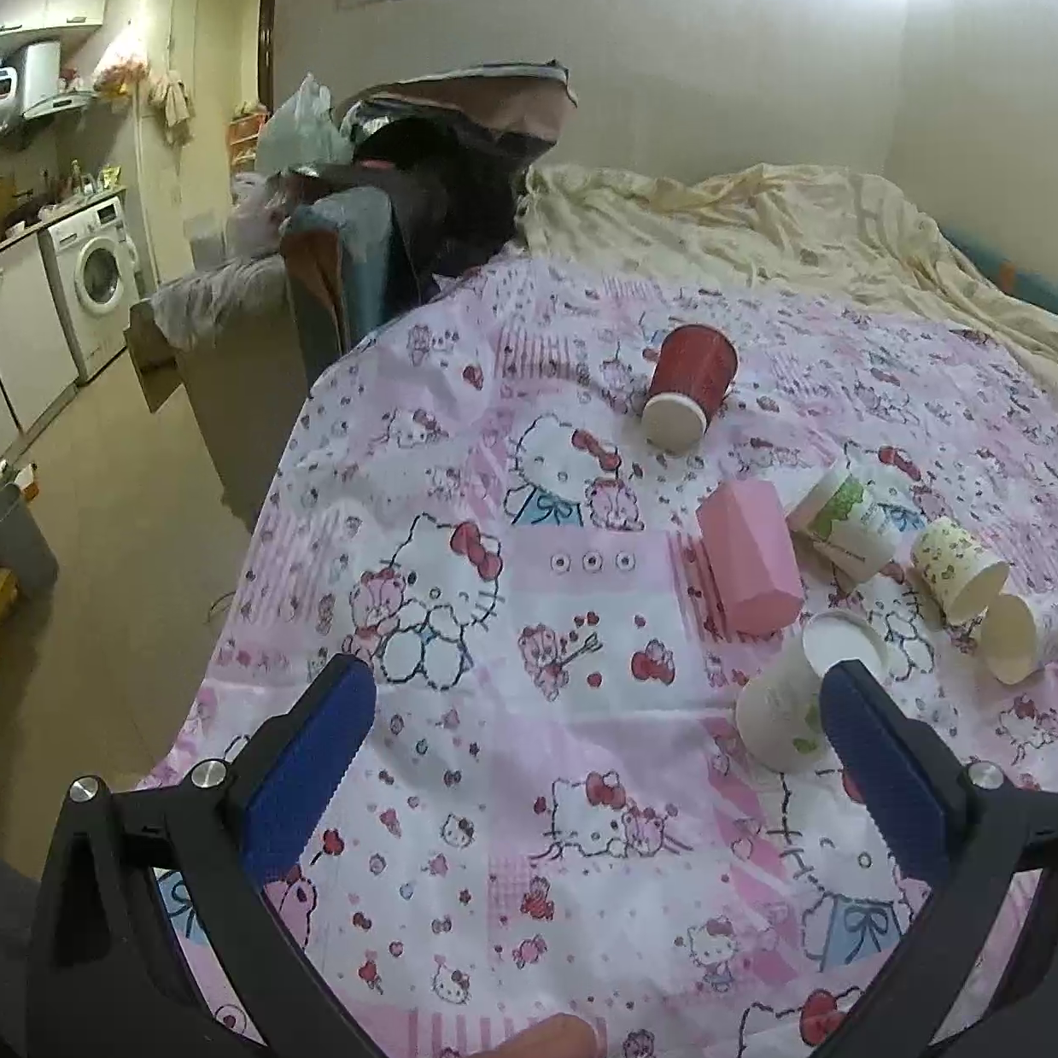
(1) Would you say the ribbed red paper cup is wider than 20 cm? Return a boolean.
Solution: false
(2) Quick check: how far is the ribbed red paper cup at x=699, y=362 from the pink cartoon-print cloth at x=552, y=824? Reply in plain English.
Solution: Estimated: 41.7 cm.
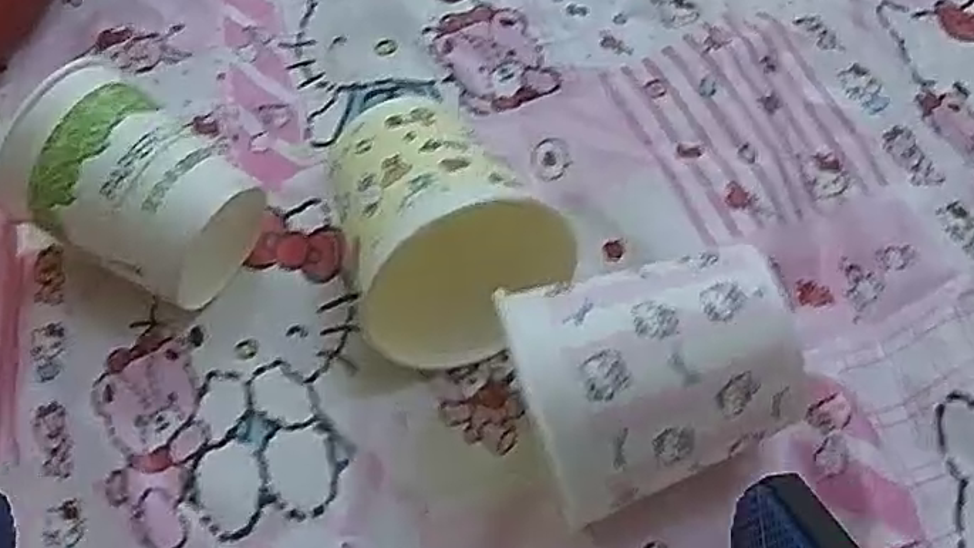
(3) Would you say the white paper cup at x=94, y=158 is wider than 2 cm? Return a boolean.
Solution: true
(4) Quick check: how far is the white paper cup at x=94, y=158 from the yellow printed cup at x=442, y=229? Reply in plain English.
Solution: Estimated: 12.5 cm.
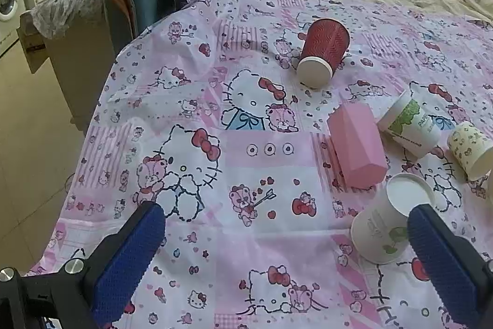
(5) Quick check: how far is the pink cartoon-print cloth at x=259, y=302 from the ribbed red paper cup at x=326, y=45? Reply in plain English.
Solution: Estimated: 40.2 cm.
